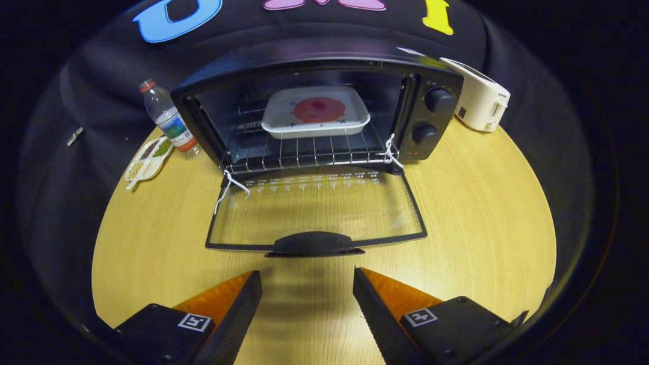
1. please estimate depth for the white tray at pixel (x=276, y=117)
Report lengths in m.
0.253
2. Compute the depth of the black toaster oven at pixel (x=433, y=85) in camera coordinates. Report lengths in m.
0.174
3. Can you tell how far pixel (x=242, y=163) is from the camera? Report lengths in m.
0.260
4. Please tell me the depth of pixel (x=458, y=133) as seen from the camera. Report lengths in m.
0.366
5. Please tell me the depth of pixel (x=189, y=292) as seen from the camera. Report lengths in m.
0.190
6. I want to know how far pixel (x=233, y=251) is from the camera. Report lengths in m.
0.232
